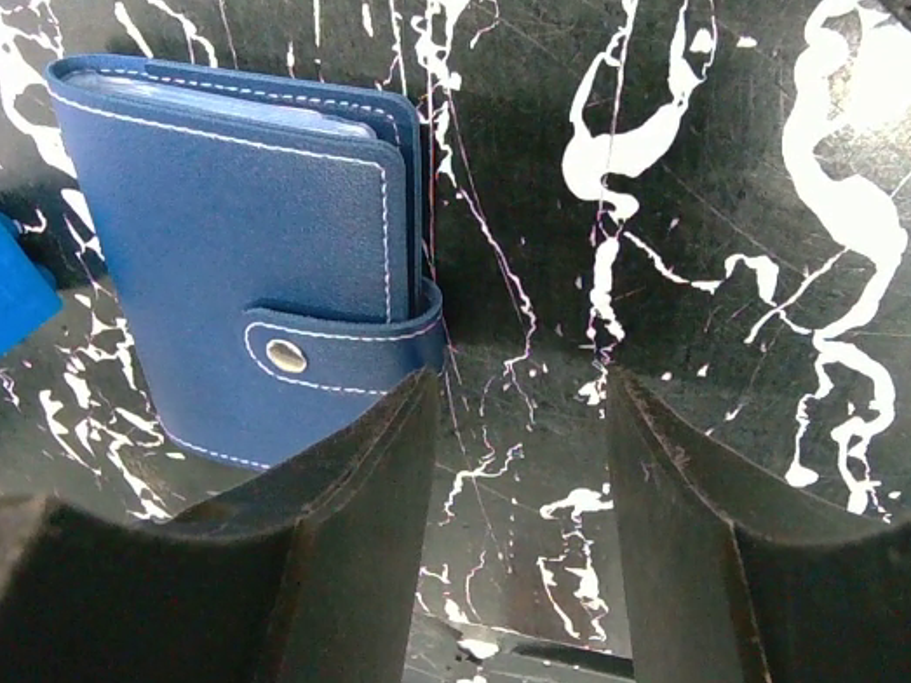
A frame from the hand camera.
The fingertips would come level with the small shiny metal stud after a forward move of 0.6 cm.
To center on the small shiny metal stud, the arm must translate left.
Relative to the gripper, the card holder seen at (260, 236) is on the left.
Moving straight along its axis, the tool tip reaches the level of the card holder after 1.6 cm.
